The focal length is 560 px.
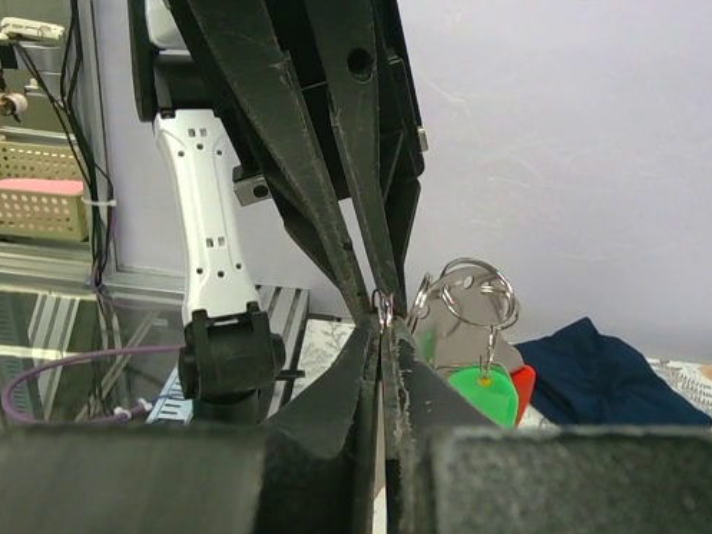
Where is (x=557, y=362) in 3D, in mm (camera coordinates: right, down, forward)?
(256, 121, 697)

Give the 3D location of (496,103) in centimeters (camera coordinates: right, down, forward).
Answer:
(18.0, -20.9, 70.5)

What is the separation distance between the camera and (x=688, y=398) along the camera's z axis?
0.710 m

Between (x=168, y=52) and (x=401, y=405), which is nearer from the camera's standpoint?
(x=401, y=405)

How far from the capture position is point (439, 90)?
2.306 feet

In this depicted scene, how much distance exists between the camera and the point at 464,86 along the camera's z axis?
2.292 feet

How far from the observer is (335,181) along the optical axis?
0.610 ft

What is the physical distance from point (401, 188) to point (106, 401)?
522mm

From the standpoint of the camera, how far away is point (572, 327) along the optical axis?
748 mm

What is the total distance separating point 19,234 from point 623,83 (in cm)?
90.3

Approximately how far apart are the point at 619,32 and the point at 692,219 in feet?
0.938

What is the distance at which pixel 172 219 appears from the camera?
0.804 meters

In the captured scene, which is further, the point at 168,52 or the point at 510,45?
the point at 510,45

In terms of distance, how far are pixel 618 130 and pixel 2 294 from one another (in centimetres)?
85.2

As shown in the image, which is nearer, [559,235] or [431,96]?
[431,96]

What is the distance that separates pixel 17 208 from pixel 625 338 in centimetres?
95.7

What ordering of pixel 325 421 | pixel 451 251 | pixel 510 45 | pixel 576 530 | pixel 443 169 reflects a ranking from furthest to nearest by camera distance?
1. pixel 451 251
2. pixel 443 169
3. pixel 510 45
4. pixel 325 421
5. pixel 576 530

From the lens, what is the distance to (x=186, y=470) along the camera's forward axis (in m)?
0.034

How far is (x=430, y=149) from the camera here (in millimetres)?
738

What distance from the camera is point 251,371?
0.496 metres

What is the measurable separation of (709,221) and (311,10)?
2.580ft

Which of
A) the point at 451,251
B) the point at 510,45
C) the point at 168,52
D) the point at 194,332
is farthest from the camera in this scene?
the point at 451,251

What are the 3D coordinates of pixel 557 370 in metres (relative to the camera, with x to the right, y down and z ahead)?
(0.251, 0.128, 0.685)
